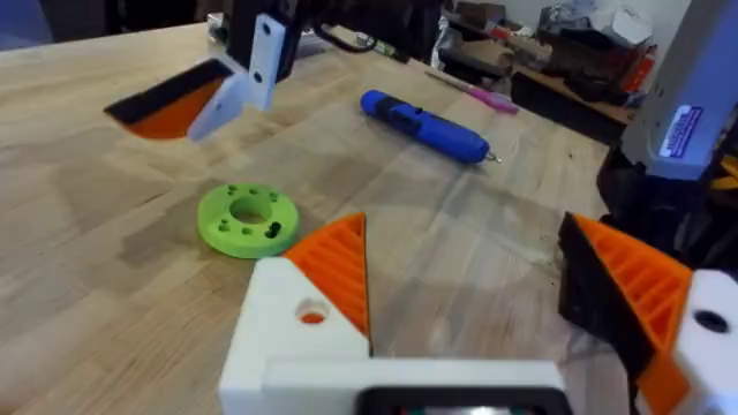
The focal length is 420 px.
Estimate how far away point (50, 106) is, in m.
0.45
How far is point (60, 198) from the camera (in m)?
0.35
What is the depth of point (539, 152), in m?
0.74
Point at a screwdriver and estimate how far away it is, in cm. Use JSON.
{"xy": [439, 133], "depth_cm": 60.6}
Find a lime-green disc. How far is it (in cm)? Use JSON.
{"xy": [247, 213], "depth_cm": 40.1}
